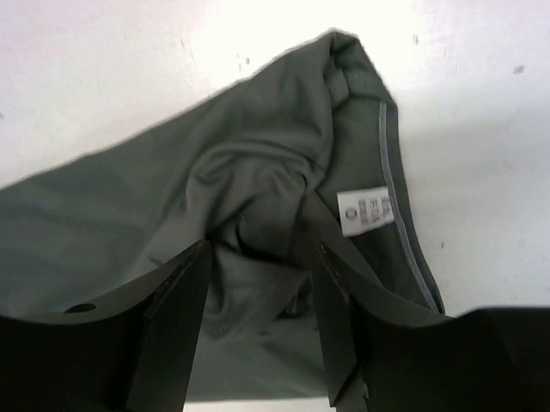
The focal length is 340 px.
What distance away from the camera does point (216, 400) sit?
0.893 ft

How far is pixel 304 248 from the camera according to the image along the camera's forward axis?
0.212 metres

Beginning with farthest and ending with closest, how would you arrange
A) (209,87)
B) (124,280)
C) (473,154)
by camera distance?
(124,280), (209,87), (473,154)

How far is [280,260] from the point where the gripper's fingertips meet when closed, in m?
0.066

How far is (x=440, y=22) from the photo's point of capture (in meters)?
0.166

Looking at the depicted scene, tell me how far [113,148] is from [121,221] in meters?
0.052

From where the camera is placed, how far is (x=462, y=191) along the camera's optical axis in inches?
7.33

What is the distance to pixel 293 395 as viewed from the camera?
24.9 cm

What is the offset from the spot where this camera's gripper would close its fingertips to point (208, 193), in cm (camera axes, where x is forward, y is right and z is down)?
(4.6, -3.2, -2.7)

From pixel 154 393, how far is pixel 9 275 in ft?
0.919

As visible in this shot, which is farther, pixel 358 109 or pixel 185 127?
pixel 185 127

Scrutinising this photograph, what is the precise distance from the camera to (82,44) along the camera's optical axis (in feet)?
0.688

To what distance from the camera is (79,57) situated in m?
0.213

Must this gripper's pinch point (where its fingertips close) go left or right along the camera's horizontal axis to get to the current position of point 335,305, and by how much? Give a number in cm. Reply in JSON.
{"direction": "right", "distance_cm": 2.3}

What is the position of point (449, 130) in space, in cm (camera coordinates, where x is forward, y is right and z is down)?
(17.9, 9.3, -4.4)

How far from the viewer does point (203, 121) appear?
0.658ft

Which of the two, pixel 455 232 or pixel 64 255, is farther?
pixel 64 255

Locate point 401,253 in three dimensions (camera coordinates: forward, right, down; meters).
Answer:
(0.203, 0.076, 0.026)

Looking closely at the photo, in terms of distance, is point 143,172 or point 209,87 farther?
point 143,172

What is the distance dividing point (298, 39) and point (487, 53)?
0.096 m

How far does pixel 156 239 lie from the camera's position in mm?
211

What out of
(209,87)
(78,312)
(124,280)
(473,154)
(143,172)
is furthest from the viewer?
(124,280)

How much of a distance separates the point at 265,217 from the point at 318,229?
33 mm

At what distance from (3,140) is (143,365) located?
0.840 ft

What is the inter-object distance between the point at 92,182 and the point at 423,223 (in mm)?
221

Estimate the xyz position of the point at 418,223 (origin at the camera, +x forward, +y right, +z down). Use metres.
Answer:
(0.196, 0.084, 0.007)

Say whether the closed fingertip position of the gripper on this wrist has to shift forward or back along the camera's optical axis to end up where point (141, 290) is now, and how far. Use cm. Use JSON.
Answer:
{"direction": "back", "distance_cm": 6.2}
